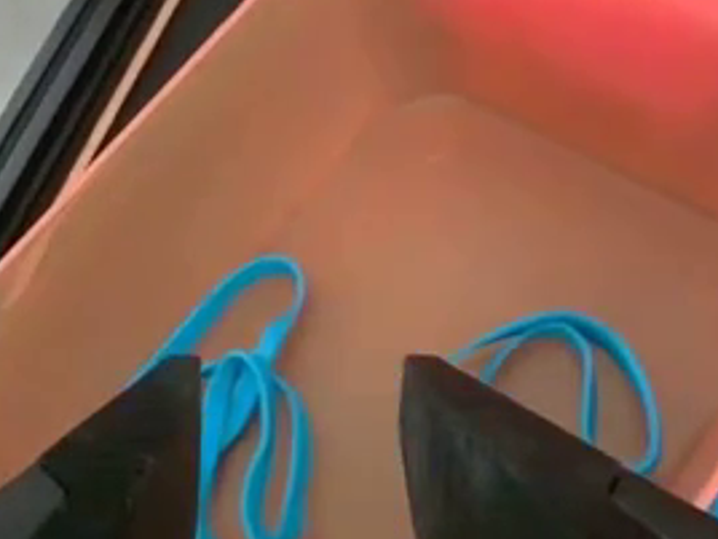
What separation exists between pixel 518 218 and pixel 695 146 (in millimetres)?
43

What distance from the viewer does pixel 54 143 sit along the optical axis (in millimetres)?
259

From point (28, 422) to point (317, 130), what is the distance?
0.103 metres

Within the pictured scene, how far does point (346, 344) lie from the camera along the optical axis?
217mm

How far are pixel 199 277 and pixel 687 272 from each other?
11.5cm

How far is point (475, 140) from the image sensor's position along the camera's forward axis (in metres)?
0.234

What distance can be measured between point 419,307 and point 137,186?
2.97 inches

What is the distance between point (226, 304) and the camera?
22.5 cm

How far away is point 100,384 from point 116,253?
0.039 metres

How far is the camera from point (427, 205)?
22.9 cm

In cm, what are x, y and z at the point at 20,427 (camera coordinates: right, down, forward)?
(-7.9, 3.7, 19.4)

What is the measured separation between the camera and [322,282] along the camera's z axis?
0.738 feet

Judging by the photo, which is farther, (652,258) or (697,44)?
(652,258)

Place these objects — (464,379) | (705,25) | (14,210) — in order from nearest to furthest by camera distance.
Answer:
(464,379) → (705,25) → (14,210)

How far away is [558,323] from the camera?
0.677 feet

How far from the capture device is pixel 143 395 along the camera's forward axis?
0.290 ft

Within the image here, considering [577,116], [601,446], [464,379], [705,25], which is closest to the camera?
[464,379]

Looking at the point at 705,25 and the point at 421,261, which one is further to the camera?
the point at 421,261

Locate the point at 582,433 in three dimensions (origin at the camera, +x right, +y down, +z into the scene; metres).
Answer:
(0.047, 0.035, 0.195)

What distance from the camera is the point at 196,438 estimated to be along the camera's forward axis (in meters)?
0.094

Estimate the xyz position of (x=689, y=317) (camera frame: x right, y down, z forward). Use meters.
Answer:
(0.072, 0.010, 0.205)

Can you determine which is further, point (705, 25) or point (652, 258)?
point (652, 258)

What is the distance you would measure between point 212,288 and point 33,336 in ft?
0.179
